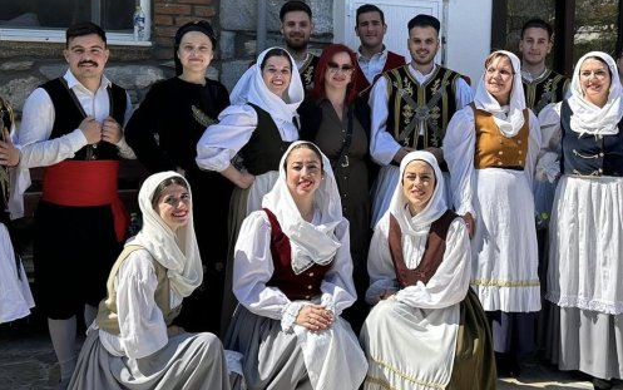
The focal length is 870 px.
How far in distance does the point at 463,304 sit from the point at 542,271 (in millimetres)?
853

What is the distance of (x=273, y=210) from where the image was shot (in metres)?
3.86

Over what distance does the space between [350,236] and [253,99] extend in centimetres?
84

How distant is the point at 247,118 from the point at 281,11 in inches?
46.0

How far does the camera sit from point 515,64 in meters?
4.33

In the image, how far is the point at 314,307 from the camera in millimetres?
3689

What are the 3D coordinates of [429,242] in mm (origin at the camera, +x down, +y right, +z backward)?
(215, 532, -3886)

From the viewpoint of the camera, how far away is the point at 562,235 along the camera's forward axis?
430cm

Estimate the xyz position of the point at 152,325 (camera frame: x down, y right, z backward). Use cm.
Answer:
(50, -61, -343)

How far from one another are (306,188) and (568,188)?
4.66 feet

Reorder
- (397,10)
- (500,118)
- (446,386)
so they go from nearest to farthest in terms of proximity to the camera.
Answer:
1. (446,386)
2. (500,118)
3. (397,10)

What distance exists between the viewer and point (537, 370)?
4564mm

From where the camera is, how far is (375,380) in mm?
3744

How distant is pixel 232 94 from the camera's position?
14.9 feet

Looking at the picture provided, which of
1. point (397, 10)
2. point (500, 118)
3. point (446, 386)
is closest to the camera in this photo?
point (446, 386)

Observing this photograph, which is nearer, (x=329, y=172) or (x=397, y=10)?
(x=329, y=172)

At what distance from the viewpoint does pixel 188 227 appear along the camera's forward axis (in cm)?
357

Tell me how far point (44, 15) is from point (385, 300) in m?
3.19

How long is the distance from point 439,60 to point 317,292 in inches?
106

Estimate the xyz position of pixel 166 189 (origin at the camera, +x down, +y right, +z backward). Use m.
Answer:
(-0.02, -0.57, -3.50)

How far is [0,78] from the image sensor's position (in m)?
5.47

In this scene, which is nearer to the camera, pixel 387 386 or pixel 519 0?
pixel 387 386
